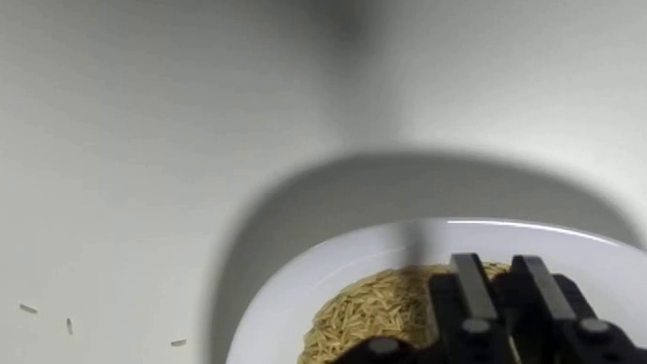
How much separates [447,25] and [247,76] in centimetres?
8.1

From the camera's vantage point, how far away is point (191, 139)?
0.890 feet

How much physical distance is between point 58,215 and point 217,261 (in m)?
0.07

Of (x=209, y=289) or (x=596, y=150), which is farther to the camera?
(x=209, y=289)

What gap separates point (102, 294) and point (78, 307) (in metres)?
0.01

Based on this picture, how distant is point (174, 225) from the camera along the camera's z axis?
28.4cm

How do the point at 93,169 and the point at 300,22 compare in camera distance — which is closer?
the point at 300,22

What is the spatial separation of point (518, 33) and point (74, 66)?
174mm

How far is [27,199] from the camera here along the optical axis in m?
0.28

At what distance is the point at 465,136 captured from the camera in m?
0.27

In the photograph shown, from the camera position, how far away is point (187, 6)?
0.25 meters

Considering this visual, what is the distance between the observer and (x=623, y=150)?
264 millimetres

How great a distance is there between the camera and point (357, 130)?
0.875 feet

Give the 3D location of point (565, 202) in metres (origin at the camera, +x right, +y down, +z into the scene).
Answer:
(0.105, 0.009, 0.272)

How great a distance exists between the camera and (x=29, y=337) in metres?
0.30

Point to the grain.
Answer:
(370, 312)

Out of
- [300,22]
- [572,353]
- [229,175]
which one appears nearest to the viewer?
[572,353]

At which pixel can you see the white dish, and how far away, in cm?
(633, 284), 24.6 cm

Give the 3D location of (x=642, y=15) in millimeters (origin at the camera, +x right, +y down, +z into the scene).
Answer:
(125, -65, 247)
